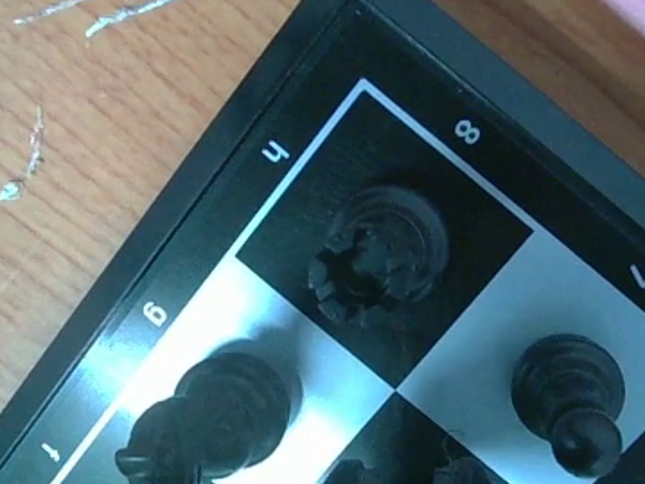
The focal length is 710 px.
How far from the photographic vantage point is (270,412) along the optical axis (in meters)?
0.104

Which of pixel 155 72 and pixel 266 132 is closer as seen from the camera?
pixel 266 132

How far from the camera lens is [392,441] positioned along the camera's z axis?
10.7 centimetres

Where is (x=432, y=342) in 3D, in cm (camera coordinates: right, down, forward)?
(1.6, 1.5, 10.3)

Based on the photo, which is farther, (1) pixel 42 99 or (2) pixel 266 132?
(1) pixel 42 99

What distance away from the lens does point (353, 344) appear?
0.106m

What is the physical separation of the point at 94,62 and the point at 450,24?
0.064m

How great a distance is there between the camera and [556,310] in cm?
9.8

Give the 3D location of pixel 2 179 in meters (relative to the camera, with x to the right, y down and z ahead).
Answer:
(-0.057, -0.011, 0.134)

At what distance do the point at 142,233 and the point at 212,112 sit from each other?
0.083ft

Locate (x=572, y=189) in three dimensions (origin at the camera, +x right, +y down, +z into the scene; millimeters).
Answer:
(35, -7, 95)

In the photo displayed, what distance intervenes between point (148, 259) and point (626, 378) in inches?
2.89

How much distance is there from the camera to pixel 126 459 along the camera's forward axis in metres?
0.081

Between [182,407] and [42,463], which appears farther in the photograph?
[42,463]

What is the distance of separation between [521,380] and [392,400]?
0.020 metres

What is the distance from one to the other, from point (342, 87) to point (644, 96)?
4.8 centimetres

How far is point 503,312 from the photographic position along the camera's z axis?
0.327 feet

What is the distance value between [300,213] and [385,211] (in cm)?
1.6

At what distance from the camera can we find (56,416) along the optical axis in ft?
0.391

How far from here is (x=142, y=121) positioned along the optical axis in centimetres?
12.6

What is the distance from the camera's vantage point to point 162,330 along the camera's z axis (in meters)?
0.112
